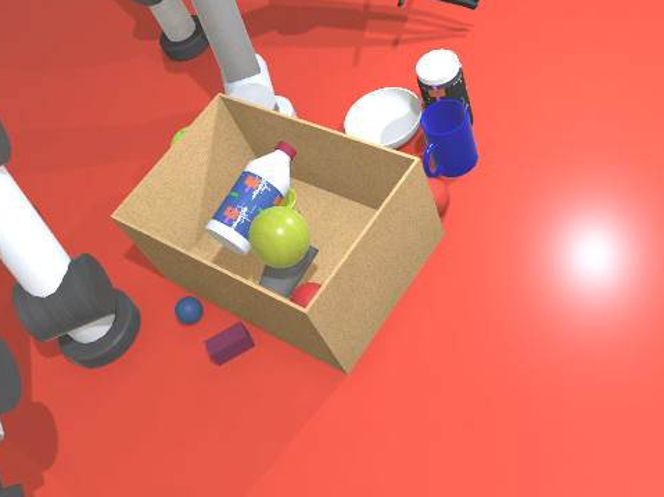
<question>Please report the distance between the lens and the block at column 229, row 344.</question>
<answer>approximately 110.7 cm</answer>
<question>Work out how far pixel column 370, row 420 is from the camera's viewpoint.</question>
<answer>approximately 100.2 cm</answer>
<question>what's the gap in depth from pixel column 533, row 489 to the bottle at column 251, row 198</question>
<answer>approximately 18.7 cm</answer>
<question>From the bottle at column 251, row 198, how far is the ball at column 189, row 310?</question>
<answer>approximately 21.3 cm</answer>
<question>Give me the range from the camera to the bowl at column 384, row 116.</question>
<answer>approximately 131.7 cm</answer>
